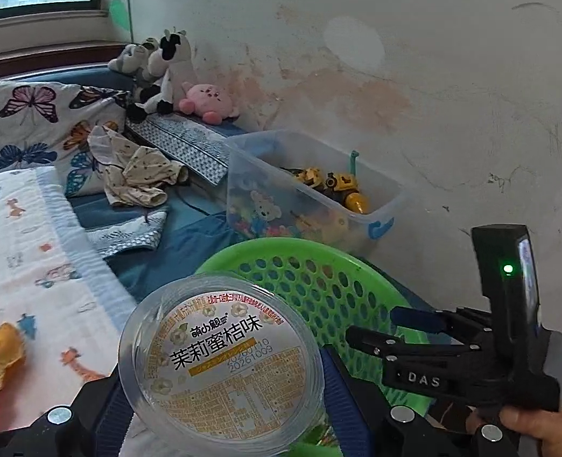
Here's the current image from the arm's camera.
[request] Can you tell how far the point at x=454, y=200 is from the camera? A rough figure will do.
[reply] It's about 0.80 m away.
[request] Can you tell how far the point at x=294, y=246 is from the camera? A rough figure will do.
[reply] It's about 0.41 m away.
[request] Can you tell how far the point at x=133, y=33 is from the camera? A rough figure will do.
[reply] It's about 1.35 m away.
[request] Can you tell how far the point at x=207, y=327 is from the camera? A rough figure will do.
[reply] It's about 0.11 m away.
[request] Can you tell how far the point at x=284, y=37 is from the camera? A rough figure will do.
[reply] It's about 0.96 m away.
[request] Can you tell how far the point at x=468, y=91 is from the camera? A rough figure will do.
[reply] It's about 0.69 m away.
